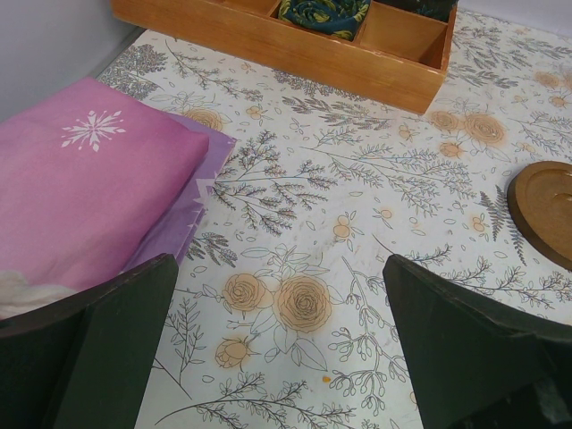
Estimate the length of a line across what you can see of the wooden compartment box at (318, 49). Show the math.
Actual size ~ 28.5 cm
Edge pixels: (167, 34), (448, 62)
Apparent size = sqrt((448 - 167)**2 + (62 - 34)**2) = 282 px
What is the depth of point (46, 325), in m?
0.075
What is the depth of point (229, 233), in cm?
25.6
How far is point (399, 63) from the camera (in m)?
0.311
